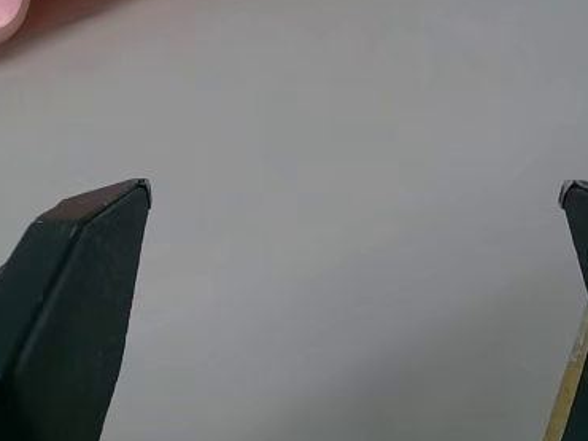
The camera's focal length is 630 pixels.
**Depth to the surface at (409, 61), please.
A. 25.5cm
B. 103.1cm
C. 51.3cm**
A

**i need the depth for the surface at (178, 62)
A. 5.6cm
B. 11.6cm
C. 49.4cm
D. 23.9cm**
D

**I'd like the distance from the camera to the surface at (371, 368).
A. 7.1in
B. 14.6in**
A

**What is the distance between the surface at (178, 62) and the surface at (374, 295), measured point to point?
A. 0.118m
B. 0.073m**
A

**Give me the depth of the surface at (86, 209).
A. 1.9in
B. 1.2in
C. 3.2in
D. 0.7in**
C

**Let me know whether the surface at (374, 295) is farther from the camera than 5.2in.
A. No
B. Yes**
B

